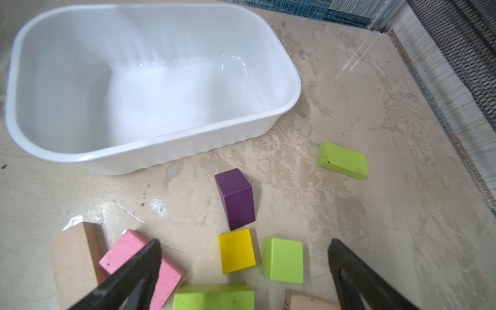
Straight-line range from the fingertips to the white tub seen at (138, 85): 23.2 centimetres.
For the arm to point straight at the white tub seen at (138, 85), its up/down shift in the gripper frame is 6.1 centimetres up.
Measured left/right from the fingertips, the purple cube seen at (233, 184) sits 1.3 centimetres to the left.
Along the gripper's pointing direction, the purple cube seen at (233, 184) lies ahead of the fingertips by 8.1 centimetres.
